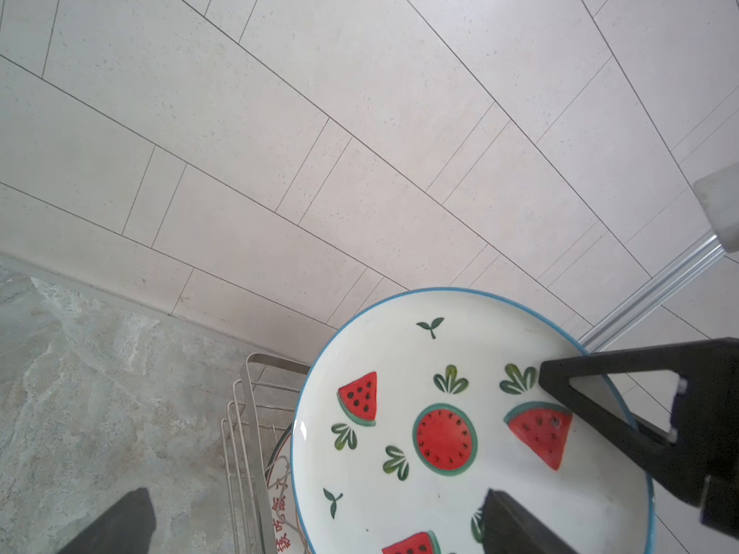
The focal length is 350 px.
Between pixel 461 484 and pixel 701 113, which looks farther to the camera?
pixel 701 113

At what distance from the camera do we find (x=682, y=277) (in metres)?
0.788

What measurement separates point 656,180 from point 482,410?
61.8 cm

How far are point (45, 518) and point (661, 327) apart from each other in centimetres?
99.5

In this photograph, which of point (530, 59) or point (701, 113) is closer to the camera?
point (530, 59)

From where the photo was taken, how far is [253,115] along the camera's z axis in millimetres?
411

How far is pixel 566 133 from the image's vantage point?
1.851 ft

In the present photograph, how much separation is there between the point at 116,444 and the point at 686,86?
2.713 feet

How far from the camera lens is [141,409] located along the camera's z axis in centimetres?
33.8

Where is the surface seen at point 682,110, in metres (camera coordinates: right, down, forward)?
(0.437, -0.218, 0.604)

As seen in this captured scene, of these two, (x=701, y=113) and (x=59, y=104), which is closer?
(x=59, y=104)

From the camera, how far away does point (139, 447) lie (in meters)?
0.308

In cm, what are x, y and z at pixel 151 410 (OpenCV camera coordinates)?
(-23.9, 13.6, 34.5)

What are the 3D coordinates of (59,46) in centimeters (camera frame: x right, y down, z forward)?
(-30.1, -21.0, 31.8)

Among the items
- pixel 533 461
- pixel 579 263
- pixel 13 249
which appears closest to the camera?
pixel 533 461

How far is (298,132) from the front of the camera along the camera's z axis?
0.438 metres

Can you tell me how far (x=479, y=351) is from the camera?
9.70 inches

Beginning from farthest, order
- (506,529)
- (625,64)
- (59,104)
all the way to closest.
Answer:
1. (625,64)
2. (59,104)
3. (506,529)

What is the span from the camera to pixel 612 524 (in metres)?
0.194

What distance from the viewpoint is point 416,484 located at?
0.759 ft

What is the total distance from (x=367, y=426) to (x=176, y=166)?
35.9 cm

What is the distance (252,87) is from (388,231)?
26.2 centimetres

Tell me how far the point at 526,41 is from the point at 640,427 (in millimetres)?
433
